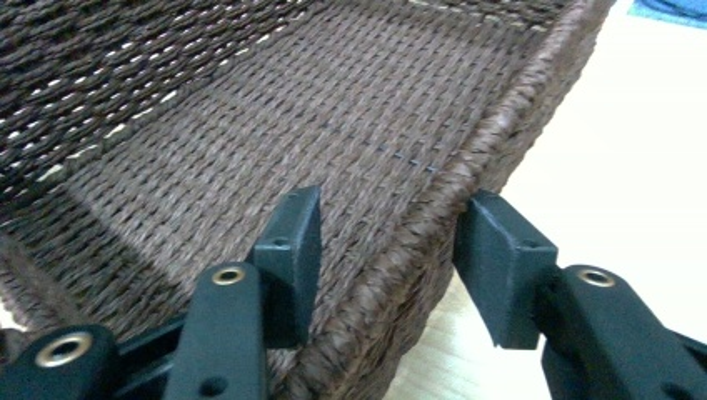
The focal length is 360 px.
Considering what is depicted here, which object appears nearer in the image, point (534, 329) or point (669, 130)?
point (534, 329)

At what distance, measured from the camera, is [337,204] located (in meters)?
0.222

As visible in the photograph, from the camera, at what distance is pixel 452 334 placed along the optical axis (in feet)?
0.581

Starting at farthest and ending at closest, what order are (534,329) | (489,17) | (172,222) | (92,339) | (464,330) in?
(489,17) → (172,222) → (464,330) → (534,329) → (92,339)

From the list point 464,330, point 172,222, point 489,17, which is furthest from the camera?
point 489,17

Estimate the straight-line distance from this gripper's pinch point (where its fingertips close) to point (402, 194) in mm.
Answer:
112

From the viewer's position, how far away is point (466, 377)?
165mm

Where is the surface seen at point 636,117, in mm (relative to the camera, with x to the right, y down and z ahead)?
(201, -58, 255)

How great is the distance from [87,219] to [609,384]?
0.900 feet

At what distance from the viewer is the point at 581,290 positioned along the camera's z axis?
6.3 centimetres

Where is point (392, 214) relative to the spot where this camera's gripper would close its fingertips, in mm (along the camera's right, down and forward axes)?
(15, 2, 101)

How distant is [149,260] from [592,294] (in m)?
0.218

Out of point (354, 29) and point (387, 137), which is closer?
point (387, 137)

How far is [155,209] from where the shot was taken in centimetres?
23.2

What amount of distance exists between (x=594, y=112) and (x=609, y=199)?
0.080 meters

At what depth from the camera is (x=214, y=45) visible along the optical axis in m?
0.302

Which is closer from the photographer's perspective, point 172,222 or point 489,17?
point 172,222

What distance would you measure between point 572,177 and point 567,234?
4.4 centimetres

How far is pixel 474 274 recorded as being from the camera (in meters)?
0.089

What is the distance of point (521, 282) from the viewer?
72mm

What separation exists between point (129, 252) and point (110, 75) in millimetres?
127

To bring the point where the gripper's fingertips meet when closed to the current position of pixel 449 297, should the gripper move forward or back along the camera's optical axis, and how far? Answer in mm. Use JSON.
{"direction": "forward", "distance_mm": 76}

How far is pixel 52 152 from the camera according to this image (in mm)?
241

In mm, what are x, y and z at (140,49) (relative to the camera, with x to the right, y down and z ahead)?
(-151, -107, 257)

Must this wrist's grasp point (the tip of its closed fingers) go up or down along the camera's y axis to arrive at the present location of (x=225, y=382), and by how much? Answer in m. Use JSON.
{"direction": "down", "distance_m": 0.017}

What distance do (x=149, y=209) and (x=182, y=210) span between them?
0.023m

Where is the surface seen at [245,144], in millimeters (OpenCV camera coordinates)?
(-77, -40, 261)
